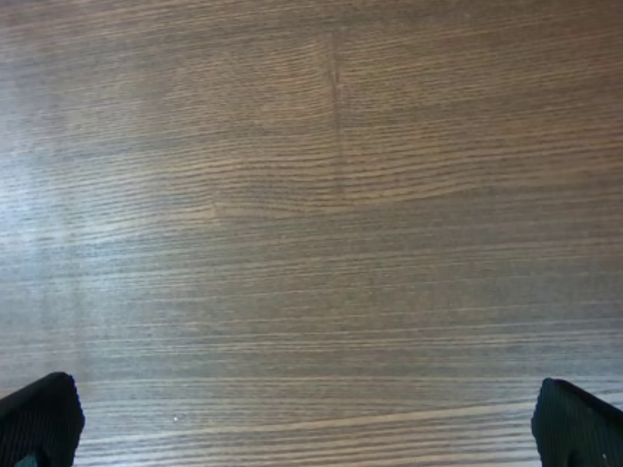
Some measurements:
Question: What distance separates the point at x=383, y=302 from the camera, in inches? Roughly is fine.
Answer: Close to 10 in.

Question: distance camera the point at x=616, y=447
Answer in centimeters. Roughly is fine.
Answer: That's 7 cm.

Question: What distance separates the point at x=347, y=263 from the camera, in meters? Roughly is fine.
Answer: 0.27 m.

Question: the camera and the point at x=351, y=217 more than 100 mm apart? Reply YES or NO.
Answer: YES

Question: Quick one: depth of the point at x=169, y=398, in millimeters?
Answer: I'd say 276 mm.

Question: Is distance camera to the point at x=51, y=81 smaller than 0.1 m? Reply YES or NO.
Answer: NO

